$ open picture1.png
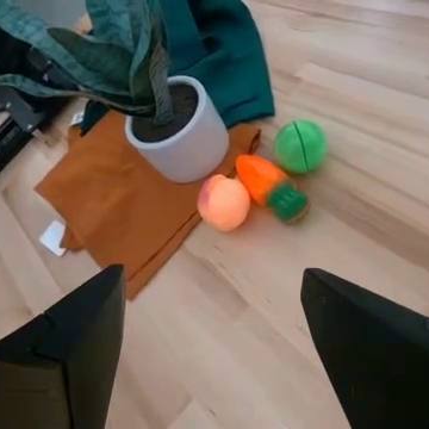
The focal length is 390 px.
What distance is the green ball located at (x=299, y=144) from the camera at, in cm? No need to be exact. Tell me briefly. About 35 centimeters.
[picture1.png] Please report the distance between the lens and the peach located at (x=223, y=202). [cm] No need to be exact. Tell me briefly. 36 centimeters or so.
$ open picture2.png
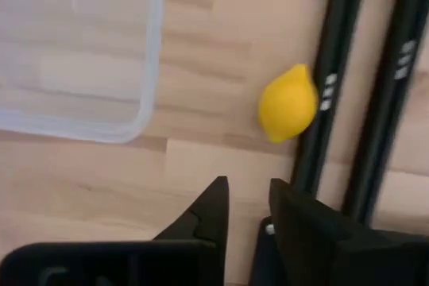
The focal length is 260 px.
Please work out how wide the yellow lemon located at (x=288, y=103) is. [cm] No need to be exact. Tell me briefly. Close to 5 centimeters.
